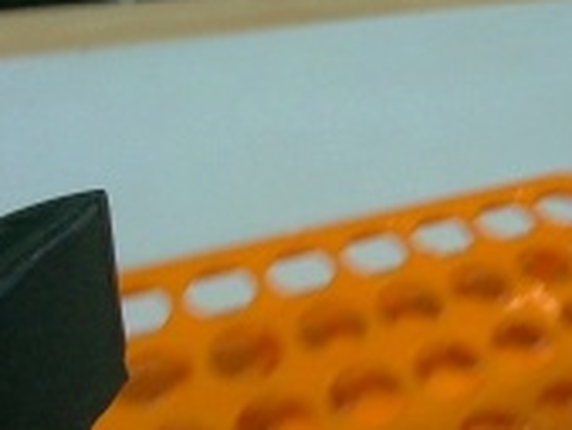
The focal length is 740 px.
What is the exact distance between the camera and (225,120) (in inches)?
13.90

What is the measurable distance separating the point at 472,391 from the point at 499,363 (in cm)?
1.2

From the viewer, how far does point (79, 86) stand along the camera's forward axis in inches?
14.79

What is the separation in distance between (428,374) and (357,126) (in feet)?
0.610

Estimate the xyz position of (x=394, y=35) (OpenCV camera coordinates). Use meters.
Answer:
(0.064, -0.105, 0.426)

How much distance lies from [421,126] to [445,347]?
18.4 cm

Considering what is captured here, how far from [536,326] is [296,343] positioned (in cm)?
6.5

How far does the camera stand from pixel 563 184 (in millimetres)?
237

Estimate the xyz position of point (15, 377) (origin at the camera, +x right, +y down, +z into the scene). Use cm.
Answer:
(-2.5, 1.5, 7.4)

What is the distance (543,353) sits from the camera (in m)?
0.186

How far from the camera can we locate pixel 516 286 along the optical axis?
0.201 meters

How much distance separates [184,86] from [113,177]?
0.079 metres

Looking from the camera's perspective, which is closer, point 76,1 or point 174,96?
point 174,96

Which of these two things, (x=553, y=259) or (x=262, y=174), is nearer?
(x=553, y=259)

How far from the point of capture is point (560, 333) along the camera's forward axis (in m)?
0.189

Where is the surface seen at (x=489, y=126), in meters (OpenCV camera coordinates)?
(0.101, -0.043, 0.353)

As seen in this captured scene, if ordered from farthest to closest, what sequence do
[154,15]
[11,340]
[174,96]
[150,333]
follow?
[154,15] → [174,96] → [150,333] → [11,340]

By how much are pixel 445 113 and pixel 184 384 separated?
227 mm

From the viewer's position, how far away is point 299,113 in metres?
0.359

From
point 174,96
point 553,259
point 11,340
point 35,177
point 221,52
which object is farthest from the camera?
point 221,52

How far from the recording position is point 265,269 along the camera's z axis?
0.207 metres

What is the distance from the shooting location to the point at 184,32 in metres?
0.462

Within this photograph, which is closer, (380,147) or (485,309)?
(485,309)
